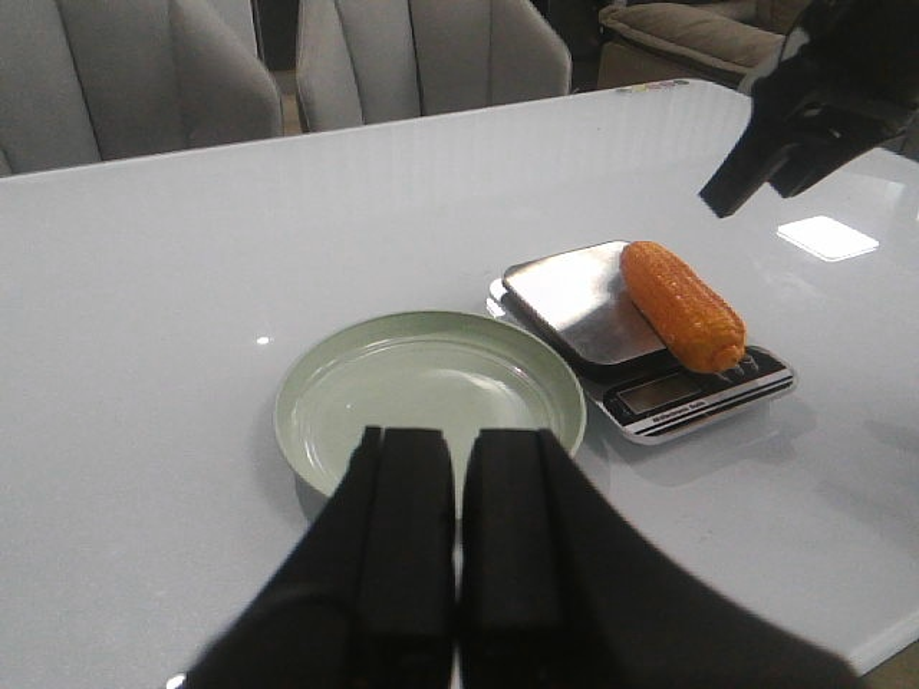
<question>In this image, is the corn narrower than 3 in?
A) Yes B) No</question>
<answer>A) Yes</answer>
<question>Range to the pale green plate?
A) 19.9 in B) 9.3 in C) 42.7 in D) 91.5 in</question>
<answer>A) 19.9 in</answer>
